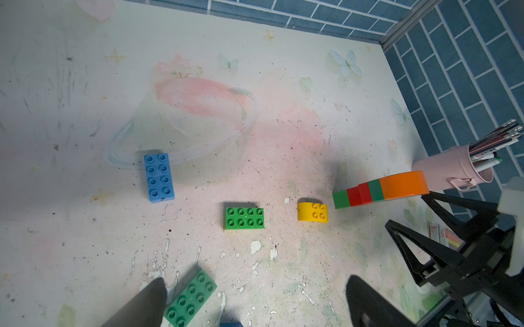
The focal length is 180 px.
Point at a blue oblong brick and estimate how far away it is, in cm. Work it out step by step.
Position in the image: (158, 178)
Edge pixels: (156, 154), (162, 201)
Apparent span = sqrt((162 - 156)^2 + (201 - 154)^2) = 47 px
Physical span ≈ 6.4 cm
Depth = focal length * physical span / apparent span = 180 * 6.4 / 47 = 24.5 cm
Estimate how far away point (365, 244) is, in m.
0.39
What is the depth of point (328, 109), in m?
0.46
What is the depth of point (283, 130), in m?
0.39
